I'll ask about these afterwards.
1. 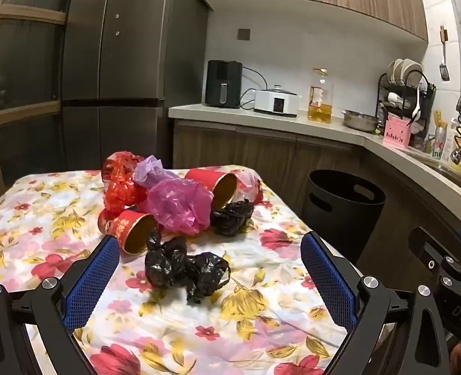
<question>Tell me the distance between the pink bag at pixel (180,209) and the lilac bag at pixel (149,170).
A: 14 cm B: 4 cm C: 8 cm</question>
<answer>C: 8 cm</answer>
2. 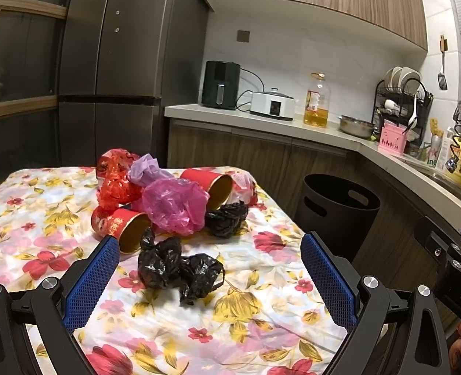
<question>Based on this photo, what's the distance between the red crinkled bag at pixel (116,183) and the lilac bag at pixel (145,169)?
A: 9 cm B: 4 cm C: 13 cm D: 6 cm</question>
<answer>D: 6 cm</answer>
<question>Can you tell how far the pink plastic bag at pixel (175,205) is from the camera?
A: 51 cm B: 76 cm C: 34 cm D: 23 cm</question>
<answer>C: 34 cm</answer>
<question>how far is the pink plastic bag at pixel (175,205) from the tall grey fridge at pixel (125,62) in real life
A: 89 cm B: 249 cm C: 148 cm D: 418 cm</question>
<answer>A: 89 cm</answer>
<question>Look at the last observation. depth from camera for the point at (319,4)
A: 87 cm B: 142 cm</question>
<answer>A: 87 cm</answer>
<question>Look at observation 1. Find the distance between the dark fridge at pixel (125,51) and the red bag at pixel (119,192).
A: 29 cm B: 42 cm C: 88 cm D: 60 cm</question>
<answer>C: 88 cm</answer>
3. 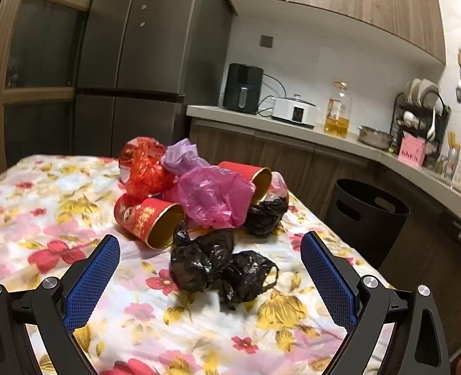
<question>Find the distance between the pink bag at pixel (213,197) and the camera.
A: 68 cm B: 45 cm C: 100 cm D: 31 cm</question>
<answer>D: 31 cm</answer>
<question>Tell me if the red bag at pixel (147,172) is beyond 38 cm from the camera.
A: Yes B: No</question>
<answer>B: No</answer>
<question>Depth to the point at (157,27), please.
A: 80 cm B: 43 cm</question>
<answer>A: 80 cm</answer>
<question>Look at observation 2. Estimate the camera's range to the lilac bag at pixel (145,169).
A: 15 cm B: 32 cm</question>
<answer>B: 32 cm</answer>
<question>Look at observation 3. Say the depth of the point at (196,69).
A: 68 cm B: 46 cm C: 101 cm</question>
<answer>C: 101 cm</answer>
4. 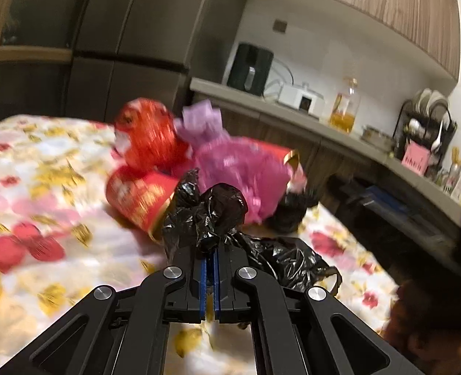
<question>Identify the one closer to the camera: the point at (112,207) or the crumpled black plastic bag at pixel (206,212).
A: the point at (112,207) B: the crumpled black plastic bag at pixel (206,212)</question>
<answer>B: the crumpled black plastic bag at pixel (206,212)</answer>
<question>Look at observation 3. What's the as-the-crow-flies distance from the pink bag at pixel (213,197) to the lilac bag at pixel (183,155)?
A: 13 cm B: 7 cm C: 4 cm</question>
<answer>B: 7 cm</answer>
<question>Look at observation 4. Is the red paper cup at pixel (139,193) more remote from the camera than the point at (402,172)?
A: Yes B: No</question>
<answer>B: No</answer>
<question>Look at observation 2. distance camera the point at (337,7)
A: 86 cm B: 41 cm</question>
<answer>A: 86 cm</answer>
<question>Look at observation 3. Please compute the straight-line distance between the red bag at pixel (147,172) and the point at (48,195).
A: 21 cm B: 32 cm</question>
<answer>A: 21 cm</answer>
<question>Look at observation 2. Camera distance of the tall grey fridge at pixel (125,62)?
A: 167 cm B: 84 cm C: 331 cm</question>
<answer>B: 84 cm</answer>
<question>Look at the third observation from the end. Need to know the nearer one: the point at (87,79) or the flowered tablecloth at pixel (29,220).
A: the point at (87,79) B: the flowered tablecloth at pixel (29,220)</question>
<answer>B: the flowered tablecloth at pixel (29,220)</answer>
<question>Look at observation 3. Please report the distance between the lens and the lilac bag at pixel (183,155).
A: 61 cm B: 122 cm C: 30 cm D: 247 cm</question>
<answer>C: 30 cm</answer>
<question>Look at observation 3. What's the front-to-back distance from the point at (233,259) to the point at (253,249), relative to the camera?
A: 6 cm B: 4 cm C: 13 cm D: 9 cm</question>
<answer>D: 9 cm</answer>
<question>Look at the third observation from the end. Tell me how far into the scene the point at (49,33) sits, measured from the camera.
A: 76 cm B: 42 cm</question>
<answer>A: 76 cm</answer>
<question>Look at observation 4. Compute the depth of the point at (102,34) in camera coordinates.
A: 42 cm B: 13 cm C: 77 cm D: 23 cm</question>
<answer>C: 77 cm</answer>
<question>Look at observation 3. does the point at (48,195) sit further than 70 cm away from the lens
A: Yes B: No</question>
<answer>B: No</answer>
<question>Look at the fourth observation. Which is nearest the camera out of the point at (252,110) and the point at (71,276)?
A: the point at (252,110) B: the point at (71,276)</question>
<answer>B: the point at (71,276)</answer>
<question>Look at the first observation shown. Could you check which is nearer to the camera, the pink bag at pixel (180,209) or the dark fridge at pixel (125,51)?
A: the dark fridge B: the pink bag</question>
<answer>B: the pink bag</answer>
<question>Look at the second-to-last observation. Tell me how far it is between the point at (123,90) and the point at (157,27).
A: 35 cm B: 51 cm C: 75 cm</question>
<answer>A: 35 cm</answer>
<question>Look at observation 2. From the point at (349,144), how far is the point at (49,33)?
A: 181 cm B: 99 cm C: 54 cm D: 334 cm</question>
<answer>A: 181 cm</answer>
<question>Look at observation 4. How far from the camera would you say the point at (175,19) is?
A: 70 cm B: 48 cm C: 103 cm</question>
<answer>A: 70 cm</answer>
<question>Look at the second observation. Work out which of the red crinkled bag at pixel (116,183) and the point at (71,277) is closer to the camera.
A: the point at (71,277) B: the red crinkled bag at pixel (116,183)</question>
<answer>A: the point at (71,277)</answer>
